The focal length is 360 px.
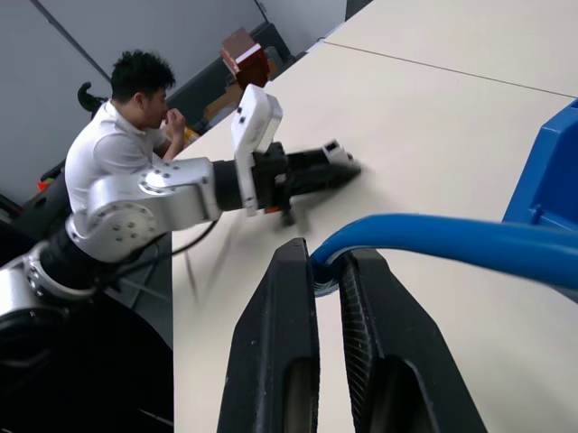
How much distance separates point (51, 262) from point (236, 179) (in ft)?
0.604

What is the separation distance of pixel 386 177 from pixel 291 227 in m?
0.111

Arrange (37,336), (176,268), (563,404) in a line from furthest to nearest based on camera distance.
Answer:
(176,268) → (37,336) → (563,404)

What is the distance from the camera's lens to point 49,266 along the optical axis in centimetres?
32.4

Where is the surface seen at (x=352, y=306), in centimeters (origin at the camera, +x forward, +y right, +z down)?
(7.3, 1.4, 1.8)

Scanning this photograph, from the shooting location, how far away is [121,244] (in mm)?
322

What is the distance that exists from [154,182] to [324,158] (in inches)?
6.44

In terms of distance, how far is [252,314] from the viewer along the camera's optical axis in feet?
0.224

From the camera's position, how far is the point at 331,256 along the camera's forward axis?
0.269ft

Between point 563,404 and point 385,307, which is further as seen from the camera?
point 563,404

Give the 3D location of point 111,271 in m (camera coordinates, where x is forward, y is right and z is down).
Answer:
(0.345, -0.167, 0.053)

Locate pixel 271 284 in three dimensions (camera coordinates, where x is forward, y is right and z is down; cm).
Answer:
(7.3, -0.3, 1.4)

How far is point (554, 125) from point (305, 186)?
9.10 inches

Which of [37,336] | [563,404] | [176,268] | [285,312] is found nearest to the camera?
[285,312]

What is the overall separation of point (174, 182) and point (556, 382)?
0.293 m

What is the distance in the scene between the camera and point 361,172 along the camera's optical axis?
0.382 m

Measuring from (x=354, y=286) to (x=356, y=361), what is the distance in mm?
14

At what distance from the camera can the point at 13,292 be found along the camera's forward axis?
326 millimetres

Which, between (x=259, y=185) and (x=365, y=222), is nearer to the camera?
(x=365, y=222)

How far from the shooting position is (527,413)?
0.582 ft

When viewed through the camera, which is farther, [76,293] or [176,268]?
[176,268]

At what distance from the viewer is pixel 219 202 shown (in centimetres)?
33.9

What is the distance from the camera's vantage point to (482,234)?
0.176 ft
